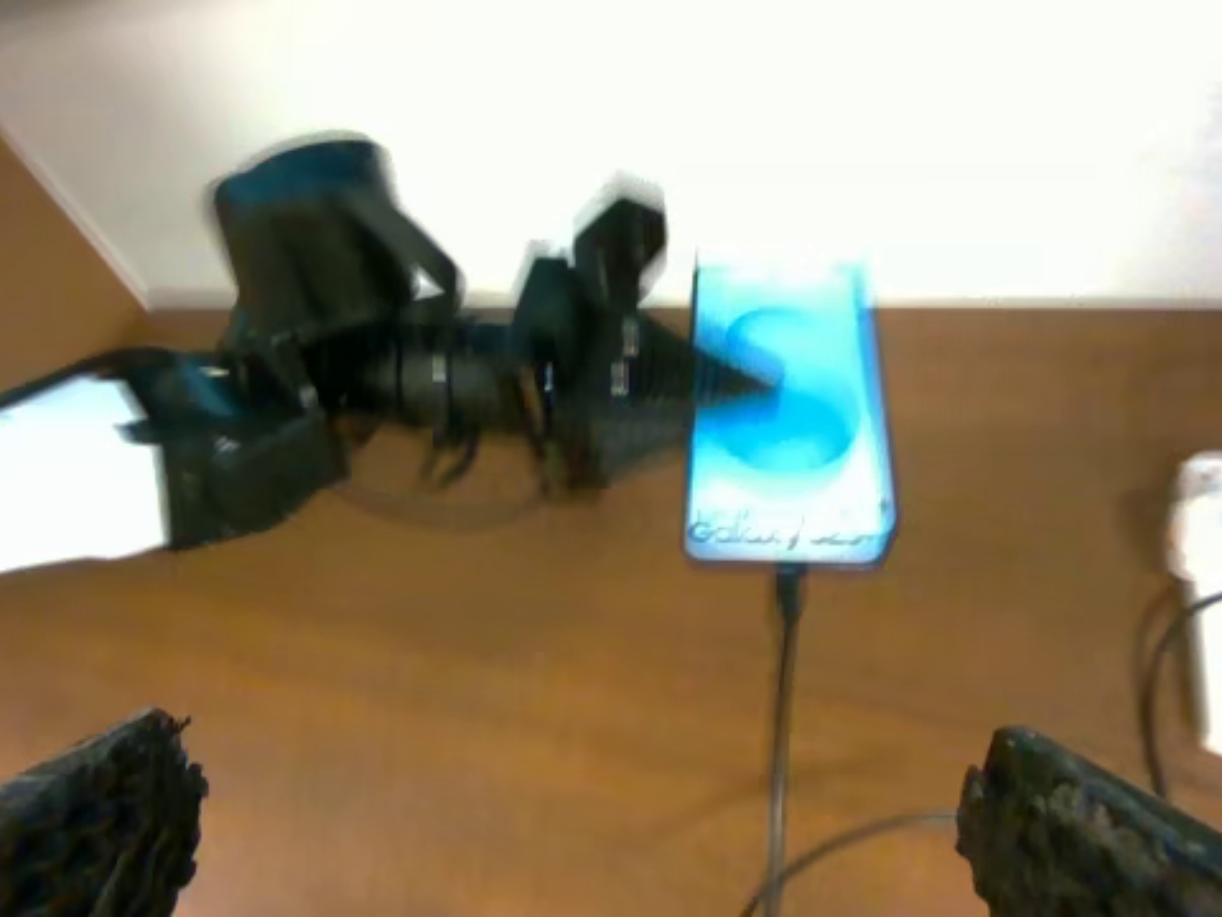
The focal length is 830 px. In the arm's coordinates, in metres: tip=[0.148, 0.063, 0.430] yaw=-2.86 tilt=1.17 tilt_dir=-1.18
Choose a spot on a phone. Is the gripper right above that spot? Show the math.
Phone: pixel (790, 487)
Going straight down, the gripper lands: below the picture
Offset right in the picture ~ 0.036 m
Offset up in the picture ~ 0.167 m
Picture right, in the arm's axes = (cos(yaw), sin(yaw)) = (cos(-2.86), sin(-2.86)) = (-0.961, -0.278)
Picture up, in the arm's axes = (-sin(yaw), cos(yaw)) = (0.278, -0.961)
Move = offset right * picture right + offset up * picture up = 0.036 * (-0.961, -0.278) + 0.167 * (0.278, -0.961) = (0.012, -0.170) m
New position = tip + move = (0.148, 0.063) + (0.012, -0.170) = (0.160, -0.107) m
Length of the move = sqrt(0.012**2 + (-0.170)**2) = 0.170 m
Lined up (within 0.02 m)? 0.170 >= 0.02, so no
